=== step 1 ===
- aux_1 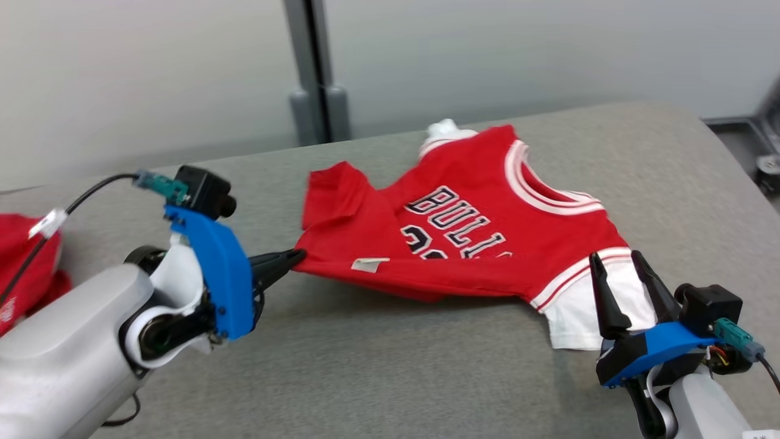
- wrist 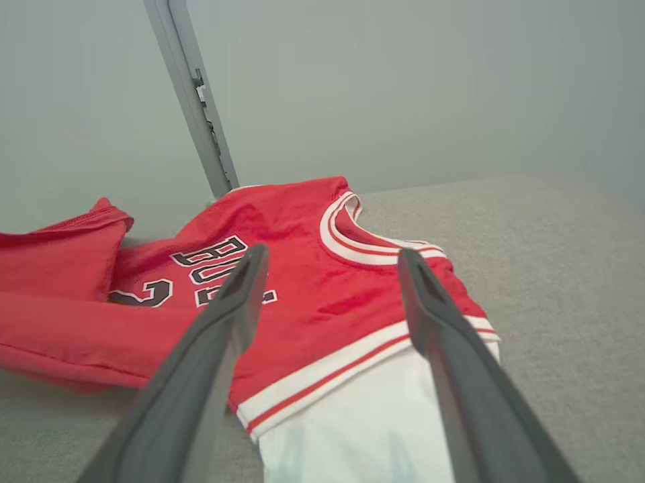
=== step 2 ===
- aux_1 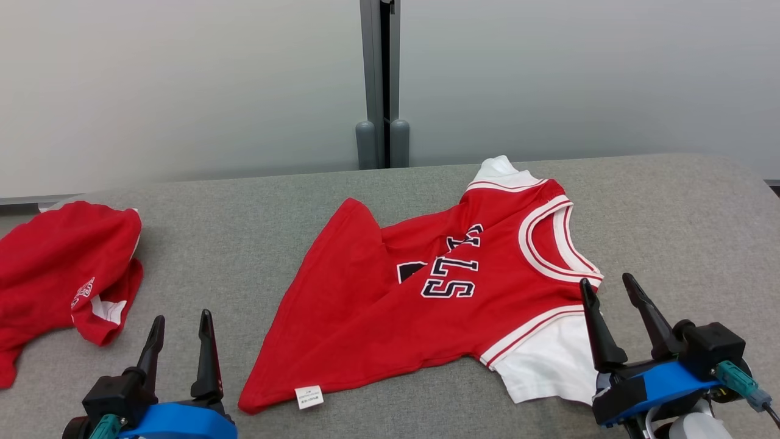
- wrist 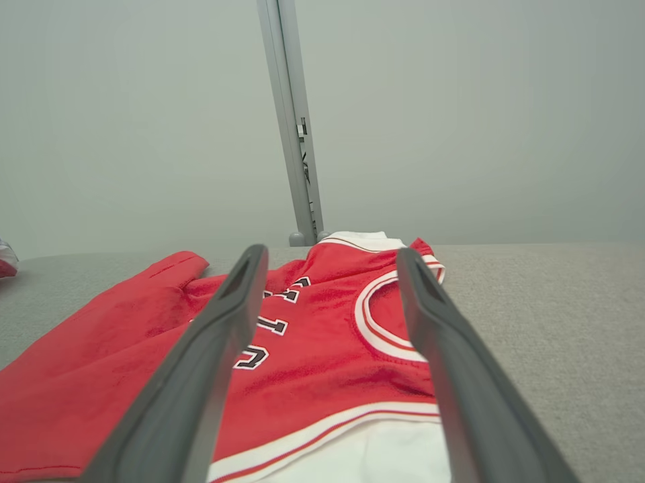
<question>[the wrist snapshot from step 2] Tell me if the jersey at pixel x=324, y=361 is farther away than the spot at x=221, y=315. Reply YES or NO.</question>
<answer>YES.</answer>
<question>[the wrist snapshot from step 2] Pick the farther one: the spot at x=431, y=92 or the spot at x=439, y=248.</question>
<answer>spot at x=431, y=92</answer>
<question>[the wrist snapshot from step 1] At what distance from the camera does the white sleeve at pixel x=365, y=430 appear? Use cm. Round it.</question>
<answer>17</answer>
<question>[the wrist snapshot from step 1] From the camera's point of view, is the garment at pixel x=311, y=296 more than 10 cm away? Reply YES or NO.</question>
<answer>YES.</answer>
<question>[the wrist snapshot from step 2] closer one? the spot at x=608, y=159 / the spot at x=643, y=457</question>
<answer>spot at x=643, y=457</answer>
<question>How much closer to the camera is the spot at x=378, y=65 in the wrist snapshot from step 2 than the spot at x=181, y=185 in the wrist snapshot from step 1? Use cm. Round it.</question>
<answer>14</answer>
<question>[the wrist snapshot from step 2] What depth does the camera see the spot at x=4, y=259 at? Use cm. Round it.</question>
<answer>48</answer>
